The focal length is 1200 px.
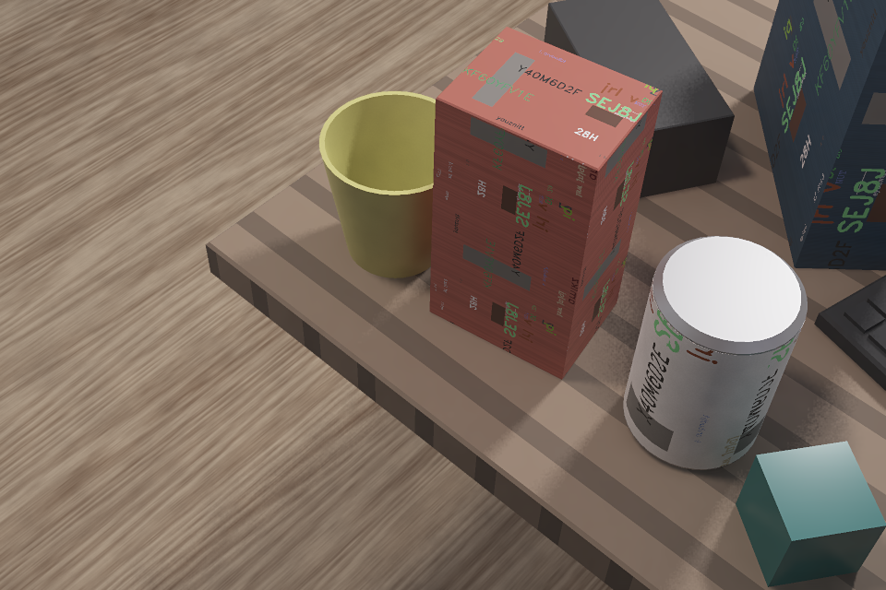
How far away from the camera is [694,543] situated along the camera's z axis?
61.2 cm

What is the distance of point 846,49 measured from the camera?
64.9cm

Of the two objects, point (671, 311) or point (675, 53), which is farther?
point (675, 53)

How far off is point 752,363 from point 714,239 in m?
0.069

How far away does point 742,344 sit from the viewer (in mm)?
556

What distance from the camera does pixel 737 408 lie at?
592mm

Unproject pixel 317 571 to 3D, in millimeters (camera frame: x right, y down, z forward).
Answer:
(-132, 290, 1263)

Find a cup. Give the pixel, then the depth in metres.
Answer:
(386, 160), 0.729 metres

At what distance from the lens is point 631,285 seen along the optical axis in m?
0.721

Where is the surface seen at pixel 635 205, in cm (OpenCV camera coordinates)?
(10.2, -4.8, 64.1)

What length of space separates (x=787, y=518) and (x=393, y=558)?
759mm

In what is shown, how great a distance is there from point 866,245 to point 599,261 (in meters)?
0.192

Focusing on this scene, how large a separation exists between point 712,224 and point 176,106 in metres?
1.132

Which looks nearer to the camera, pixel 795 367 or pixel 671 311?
pixel 671 311

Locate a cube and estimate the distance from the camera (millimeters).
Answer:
(808, 513), 570 millimeters

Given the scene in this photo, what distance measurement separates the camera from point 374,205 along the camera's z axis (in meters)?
0.657

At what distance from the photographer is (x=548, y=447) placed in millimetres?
646

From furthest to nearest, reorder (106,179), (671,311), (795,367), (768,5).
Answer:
(106,179) > (768,5) > (795,367) > (671,311)

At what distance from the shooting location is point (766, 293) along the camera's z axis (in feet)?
1.886
